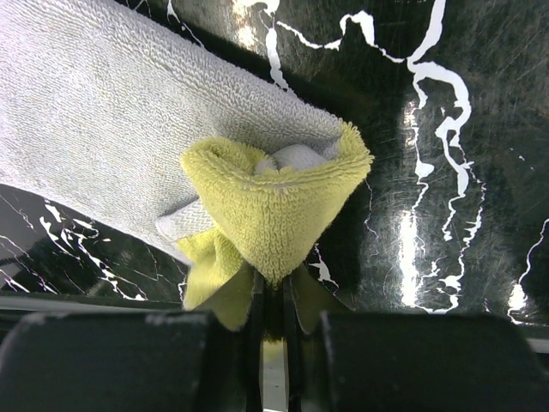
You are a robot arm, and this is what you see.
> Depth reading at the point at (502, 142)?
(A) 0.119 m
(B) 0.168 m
(A) 0.119 m
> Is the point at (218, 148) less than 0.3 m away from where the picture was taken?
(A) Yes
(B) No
(A) Yes
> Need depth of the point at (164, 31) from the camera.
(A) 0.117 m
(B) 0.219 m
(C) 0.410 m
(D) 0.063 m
(A) 0.117 m
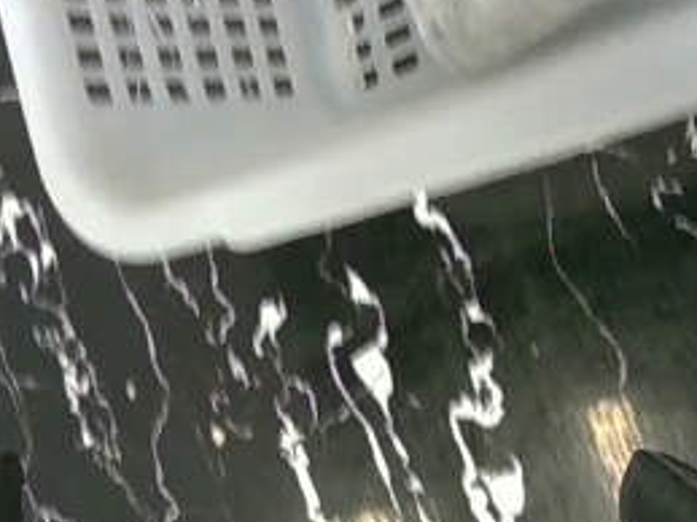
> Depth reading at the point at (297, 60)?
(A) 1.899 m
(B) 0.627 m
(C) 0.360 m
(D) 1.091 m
(C) 0.360 m
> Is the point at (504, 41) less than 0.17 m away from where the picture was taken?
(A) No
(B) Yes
(A) No
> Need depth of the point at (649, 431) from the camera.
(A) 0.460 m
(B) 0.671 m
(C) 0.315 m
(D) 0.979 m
(C) 0.315 m
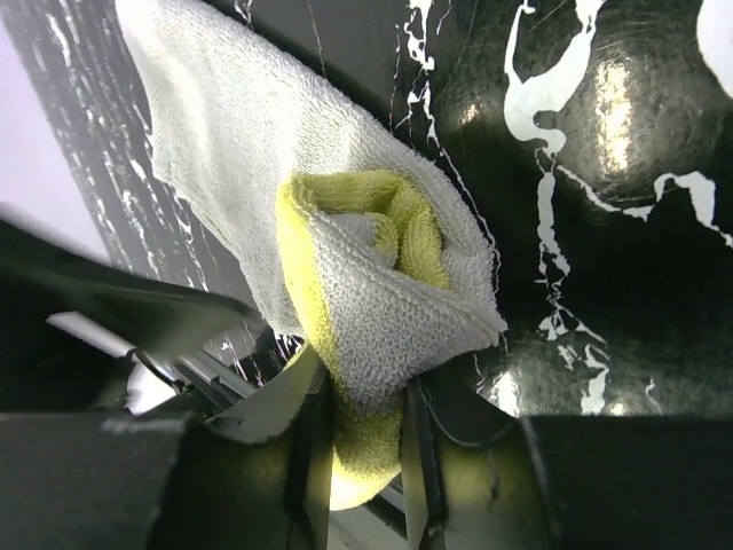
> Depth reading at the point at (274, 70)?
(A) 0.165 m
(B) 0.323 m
(A) 0.165 m
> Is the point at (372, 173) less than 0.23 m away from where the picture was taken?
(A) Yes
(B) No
(A) Yes
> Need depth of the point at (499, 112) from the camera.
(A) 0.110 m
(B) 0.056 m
(A) 0.110 m
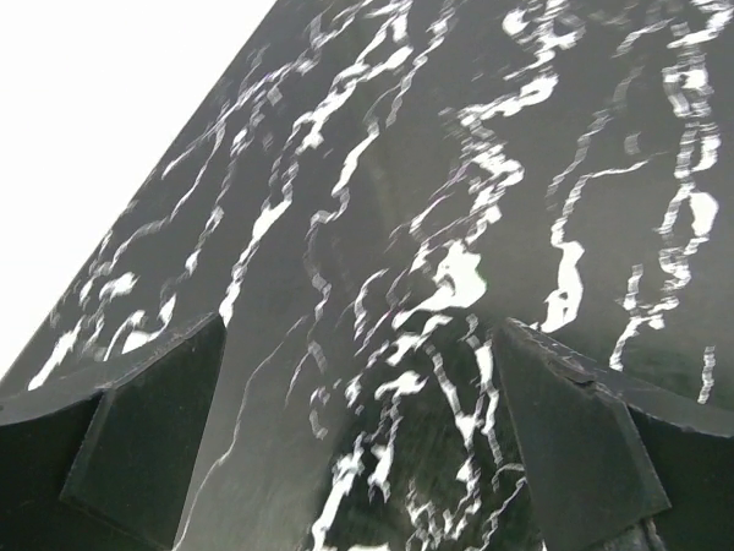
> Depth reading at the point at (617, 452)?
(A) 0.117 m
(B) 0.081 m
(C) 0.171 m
(B) 0.081 m
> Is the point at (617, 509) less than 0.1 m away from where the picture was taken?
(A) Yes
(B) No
(A) Yes
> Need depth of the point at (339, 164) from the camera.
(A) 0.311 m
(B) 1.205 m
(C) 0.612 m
(A) 0.311 m
